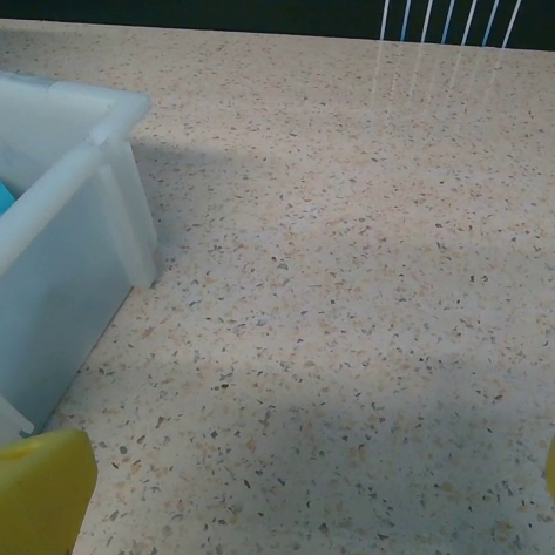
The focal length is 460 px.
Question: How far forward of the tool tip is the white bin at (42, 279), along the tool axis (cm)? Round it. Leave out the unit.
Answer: 6

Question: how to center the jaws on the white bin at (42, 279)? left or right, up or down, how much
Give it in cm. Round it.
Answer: left by 9 / up by 1

